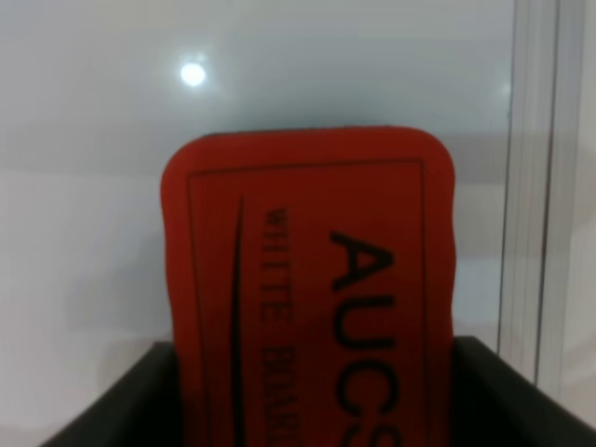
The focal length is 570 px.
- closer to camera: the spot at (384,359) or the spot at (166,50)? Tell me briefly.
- The nearer one is the spot at (384,359).
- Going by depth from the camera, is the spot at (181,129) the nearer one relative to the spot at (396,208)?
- No.
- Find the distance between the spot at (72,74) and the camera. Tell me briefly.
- The camera is 5.8 inches from the spot at (72,74).
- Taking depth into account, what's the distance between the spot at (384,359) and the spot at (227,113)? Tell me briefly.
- roughly 3.1 inches
